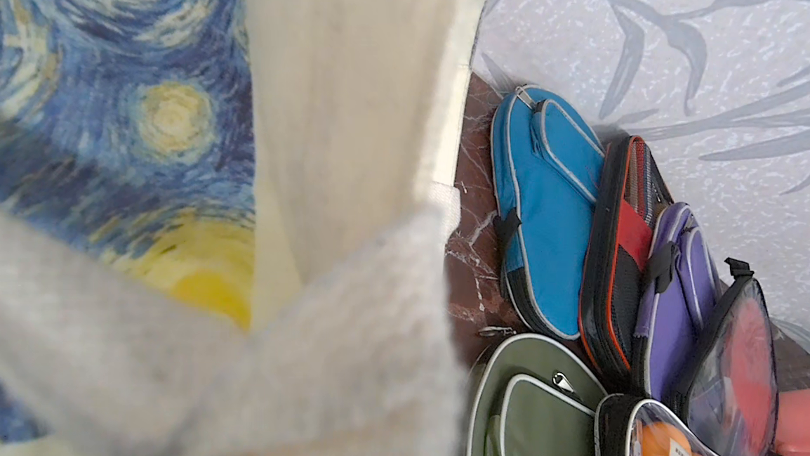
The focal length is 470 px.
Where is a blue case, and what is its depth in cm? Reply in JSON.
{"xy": [542, 138], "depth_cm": 47.9}
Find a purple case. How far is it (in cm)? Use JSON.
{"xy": [683, 276], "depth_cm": 51.8}
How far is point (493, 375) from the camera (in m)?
0.371
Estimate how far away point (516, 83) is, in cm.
58.7
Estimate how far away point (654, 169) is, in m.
0.573
